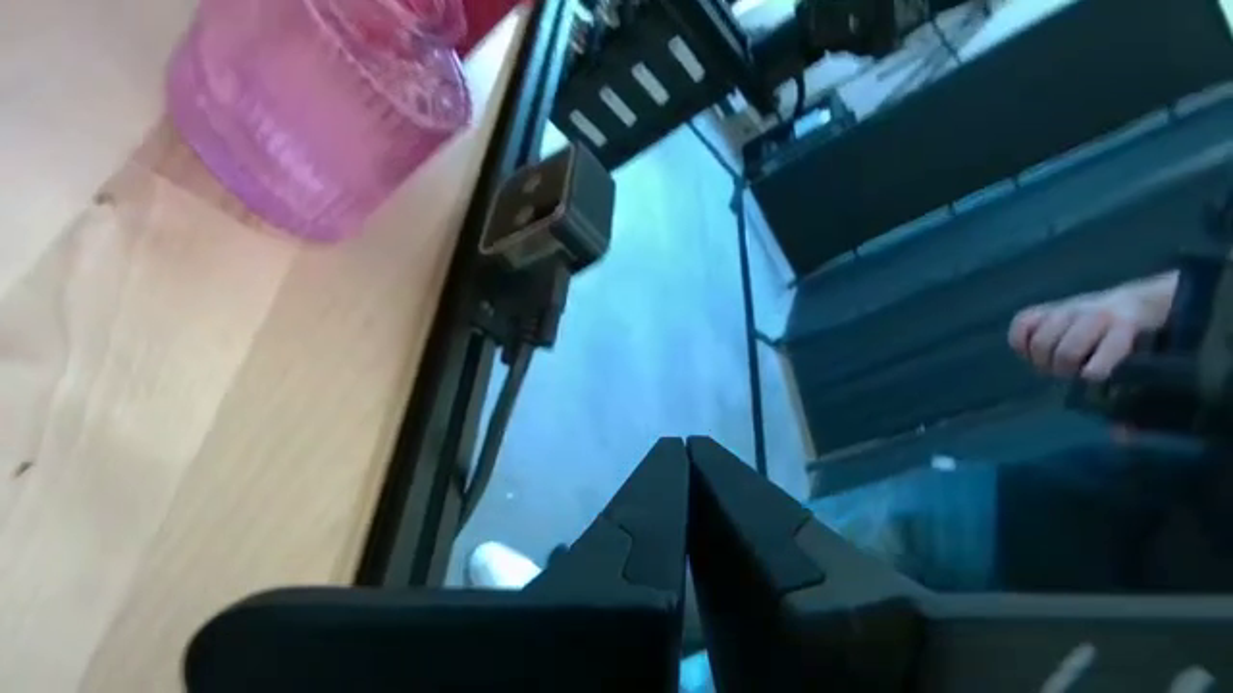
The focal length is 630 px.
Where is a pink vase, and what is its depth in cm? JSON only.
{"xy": [316, 97], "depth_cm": 16.2}
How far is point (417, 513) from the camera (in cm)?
19.4
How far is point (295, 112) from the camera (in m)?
0.166
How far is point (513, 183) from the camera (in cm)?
25.4
